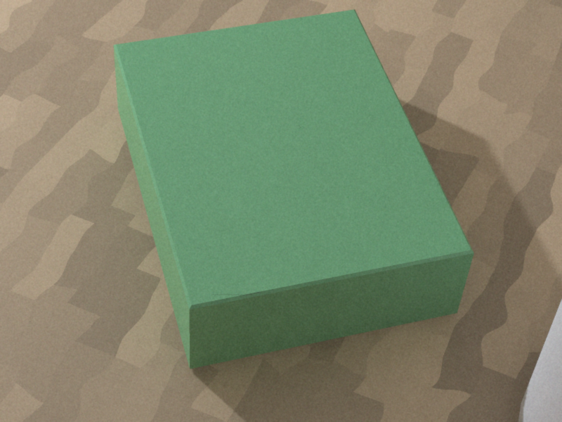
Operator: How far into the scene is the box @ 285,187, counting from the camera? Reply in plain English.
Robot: 35.9cm, roughly.
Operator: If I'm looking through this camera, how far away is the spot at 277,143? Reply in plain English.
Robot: Around 37.0cm.
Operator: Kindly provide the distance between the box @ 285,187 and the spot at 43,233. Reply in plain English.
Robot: It's about 8.2cm.
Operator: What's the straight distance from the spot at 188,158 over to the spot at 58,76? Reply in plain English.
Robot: About 9.0cm.
